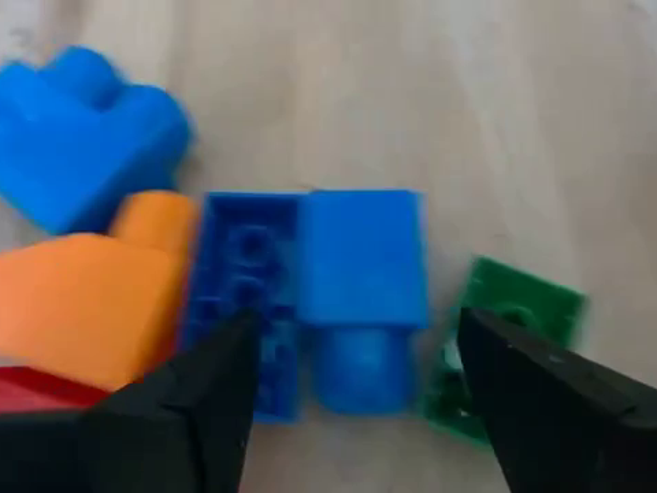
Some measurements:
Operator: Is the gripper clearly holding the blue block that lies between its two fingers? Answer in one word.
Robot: No
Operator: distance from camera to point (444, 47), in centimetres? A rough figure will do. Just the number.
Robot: 18
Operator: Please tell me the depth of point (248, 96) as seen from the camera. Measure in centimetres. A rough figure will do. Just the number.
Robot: 18
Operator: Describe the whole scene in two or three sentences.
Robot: Several plastic toy building blocks in blue, orange, red and green lie on a light wooden surface. Two dark gripper fingers reach in from the bottom of the picture. The image is somewhat blurry.
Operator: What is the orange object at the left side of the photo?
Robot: A toy building block
